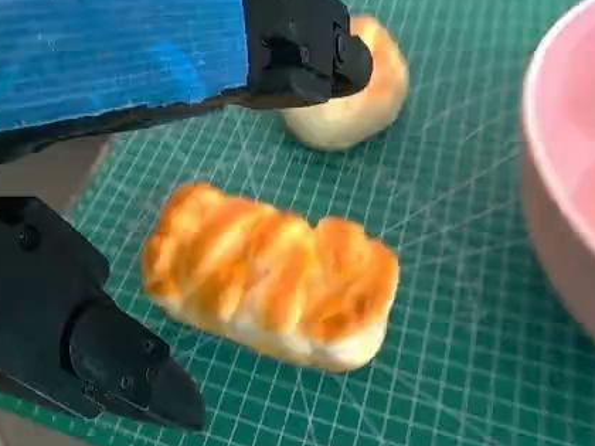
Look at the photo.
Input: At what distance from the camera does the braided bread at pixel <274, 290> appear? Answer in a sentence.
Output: The braided bread at pixel <274, 290> has a depth from the camera of 8.6 in.
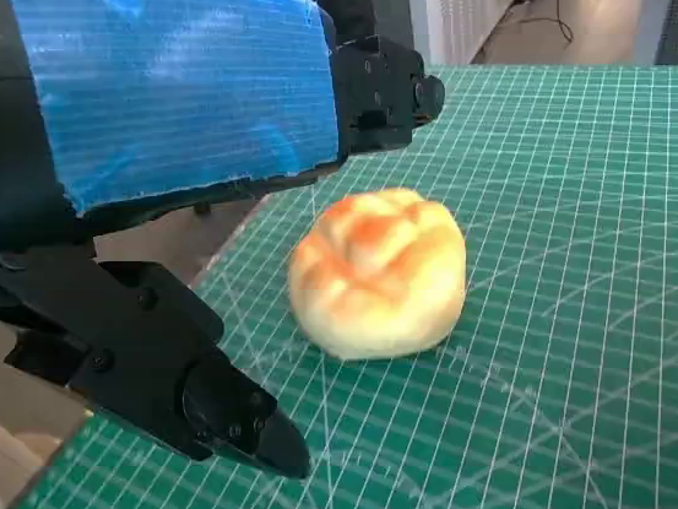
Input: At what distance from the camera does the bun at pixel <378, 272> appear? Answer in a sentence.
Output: The bun at pixel <378, 272> has a depth from the camera of 7.3 in.
